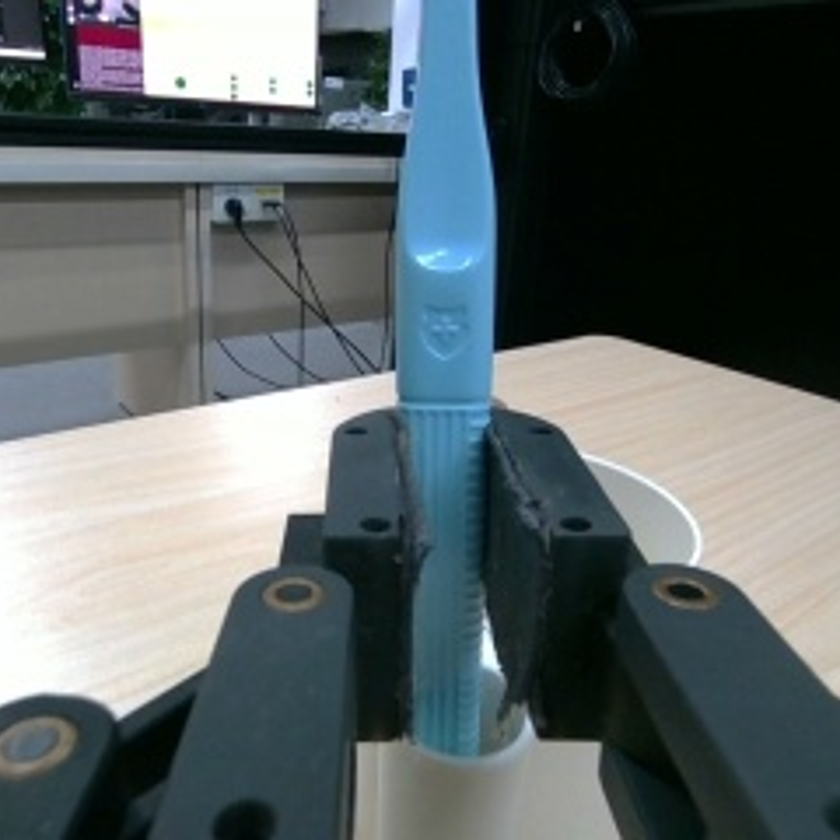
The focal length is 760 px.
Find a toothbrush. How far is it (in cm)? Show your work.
Location: (446, 194)
Edges: (397, 378), (491, 378)
Apparent span = 491 - 397 = 94 px
Real span ≈ 1.2 cm
Distance = focal length × real span / apparent span = 760 × 1.2 / 94 = 9.7 cm
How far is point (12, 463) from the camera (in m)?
0.395
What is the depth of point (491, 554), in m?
0.095
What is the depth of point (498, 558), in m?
0.093
